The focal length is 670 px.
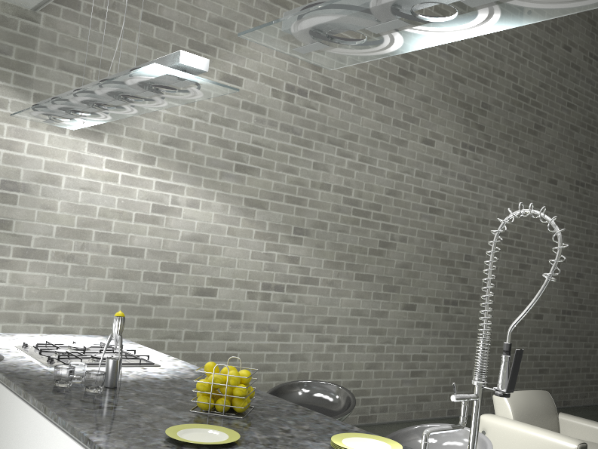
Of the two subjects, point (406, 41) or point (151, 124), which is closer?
point (406, 41)

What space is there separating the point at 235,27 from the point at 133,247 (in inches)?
78.2

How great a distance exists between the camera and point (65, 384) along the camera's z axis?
2.45m

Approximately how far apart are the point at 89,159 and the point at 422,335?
3929 mm

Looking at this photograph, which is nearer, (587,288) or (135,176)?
(135,176)

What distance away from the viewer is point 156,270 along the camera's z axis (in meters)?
5.19

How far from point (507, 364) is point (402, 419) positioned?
5732 millimetres

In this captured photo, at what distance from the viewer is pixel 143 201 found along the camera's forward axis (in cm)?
512

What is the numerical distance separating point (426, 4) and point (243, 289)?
4.47m

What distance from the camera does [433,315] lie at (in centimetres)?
716

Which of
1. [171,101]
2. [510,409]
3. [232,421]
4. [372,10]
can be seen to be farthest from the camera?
[510,409]

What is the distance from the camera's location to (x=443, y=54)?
7.14 meters

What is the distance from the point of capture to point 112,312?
499cm

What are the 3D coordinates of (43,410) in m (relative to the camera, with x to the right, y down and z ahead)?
(-0.81, 0.59, 2.16)

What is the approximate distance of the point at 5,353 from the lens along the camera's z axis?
9.83ft

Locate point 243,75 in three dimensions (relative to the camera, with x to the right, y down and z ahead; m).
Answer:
(-0.46, -1.23, 5.63)

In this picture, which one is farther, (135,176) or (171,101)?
(135,176)

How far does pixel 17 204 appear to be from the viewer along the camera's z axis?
4582 millimetres

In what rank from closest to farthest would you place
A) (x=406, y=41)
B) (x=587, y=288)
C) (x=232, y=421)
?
1. (x=406, y=41)
2. (x=232, y=421)
3. (x=587, y=288)

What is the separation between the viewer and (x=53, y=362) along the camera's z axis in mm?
2816

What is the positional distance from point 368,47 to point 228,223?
4.10 m

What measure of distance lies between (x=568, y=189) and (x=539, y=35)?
79.9 inches

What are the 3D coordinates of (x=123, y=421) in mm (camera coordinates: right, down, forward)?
(-537, 603, 2060)
